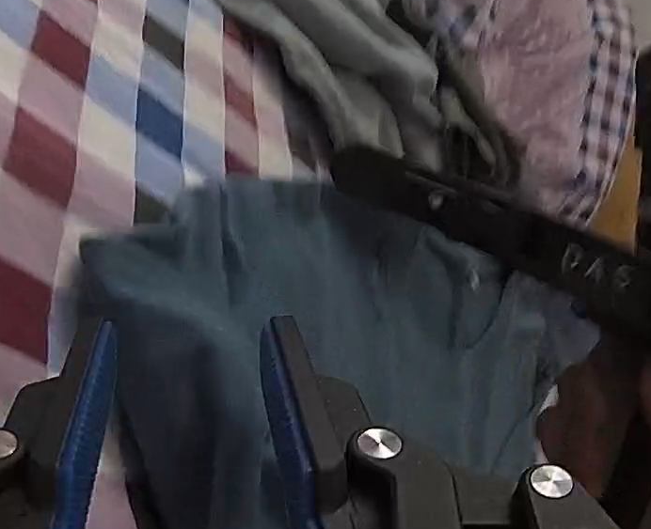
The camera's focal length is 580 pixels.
Prompt: What distance separates the point at (x=109, y=284) from the camera?
Response: 14.8 cm.

Prompt: What is the distance between the camera and the point at (x=586, y=241)?
Response: 14.4 cm.

Prompt: How far off is the point at (x=586, y=241) from the point at (x=530, y=287)?
Response: 35.5 cm.

Prompt: What distance separates the point at (x=88, y=154) from the camera?
Response: 16.9 cm.

Prompt: How far does the camera sit from the point at (x=416, y=363)?
Response: 34.0 cm.

Prompt: Depth to the point at (x=330, y=415), please.
Response: 9.7 cm.

